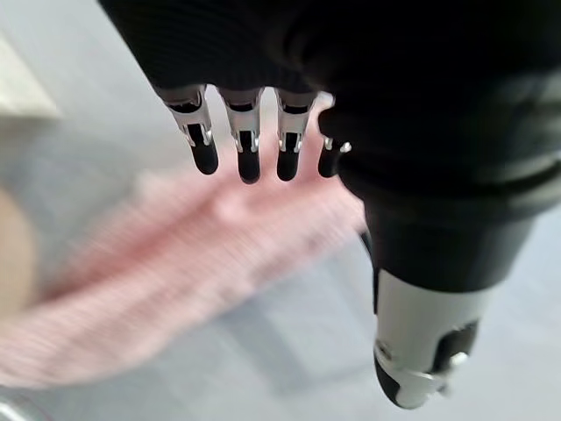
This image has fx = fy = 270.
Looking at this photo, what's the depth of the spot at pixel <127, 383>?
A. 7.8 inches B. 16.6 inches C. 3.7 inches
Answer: B
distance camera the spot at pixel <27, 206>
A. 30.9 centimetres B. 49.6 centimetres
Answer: A
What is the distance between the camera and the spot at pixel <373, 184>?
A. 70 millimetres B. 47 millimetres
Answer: A
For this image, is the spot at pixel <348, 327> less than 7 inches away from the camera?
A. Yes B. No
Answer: B
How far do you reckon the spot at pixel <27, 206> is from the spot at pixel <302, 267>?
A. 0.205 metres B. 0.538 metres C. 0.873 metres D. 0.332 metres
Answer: D
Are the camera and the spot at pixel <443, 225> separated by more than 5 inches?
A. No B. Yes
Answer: A
